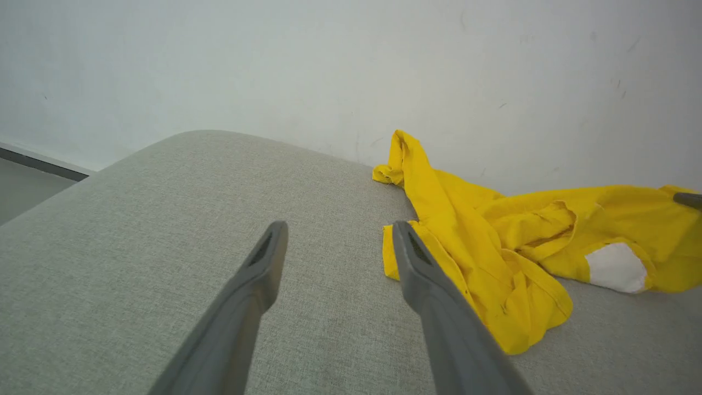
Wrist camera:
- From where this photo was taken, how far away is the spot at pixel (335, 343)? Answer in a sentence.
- From the lens, the spot at pixel (335, 343) is about 18.0 cm away.
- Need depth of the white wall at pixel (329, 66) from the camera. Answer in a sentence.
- The white wall at pixel (329, 66) has a depth from the camera of 49.6 cm.
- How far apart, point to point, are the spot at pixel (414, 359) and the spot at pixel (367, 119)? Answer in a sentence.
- Measured point to point, the spot at pixel (414, 359) and the spot at pixel (367, 119) are 43.7 cm apart.
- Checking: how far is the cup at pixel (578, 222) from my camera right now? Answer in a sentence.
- I'd need a view that shows the cup, and this one doesn't.
